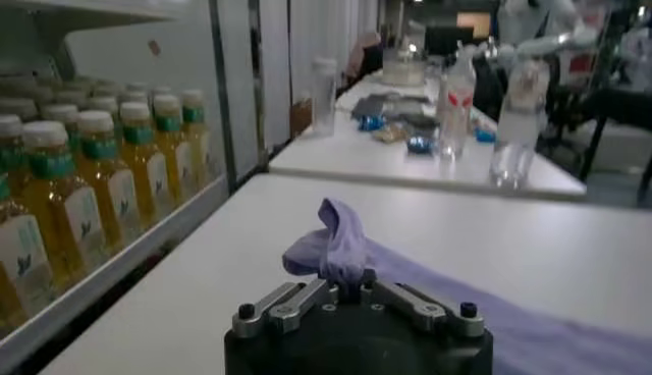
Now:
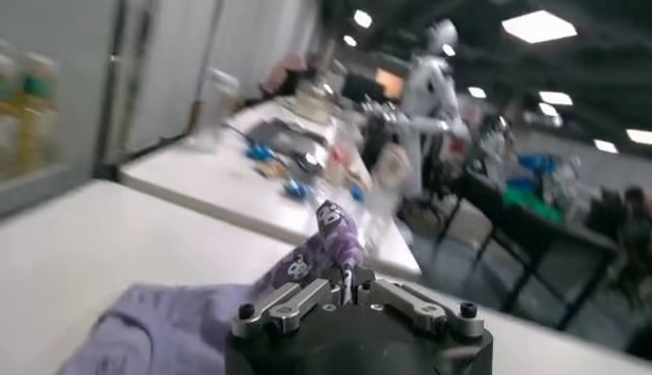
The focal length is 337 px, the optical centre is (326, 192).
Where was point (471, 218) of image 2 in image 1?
[619, 143]
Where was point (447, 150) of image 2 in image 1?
[567, 72]
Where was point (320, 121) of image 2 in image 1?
[414, 84]
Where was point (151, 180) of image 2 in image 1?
[294, 167]
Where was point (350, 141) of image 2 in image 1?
[465, 82]
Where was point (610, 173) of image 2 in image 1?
out of view
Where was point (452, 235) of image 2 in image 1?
[599, 168]
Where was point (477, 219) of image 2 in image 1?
[630, 141]
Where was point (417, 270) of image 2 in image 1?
[583, 191]
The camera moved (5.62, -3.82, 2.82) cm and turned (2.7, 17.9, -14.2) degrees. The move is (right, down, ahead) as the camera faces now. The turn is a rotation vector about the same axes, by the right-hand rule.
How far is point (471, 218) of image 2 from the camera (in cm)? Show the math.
Match in image 1: (619, 143)
Lens distortion: small
Corrected for the turn = (619, 143) rotated by (-2.7, -17.9, 14.2) degrees = (471, 215)
Shift in y = 215 - 218 = -3 px, too small to triangulate
Depth by eye: about 438.7 cm
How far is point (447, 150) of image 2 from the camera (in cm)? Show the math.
Match in image 1: (567, 72)
Lens distortion: small
Corrected for the turn = (567, 72) rotated by (-2.7, -17.9, 14.2) degrees = (448, 147)
Shift in y = 147 - 150 = -3 px, too small to triangulate
Depth by eye: about 528.2 cm
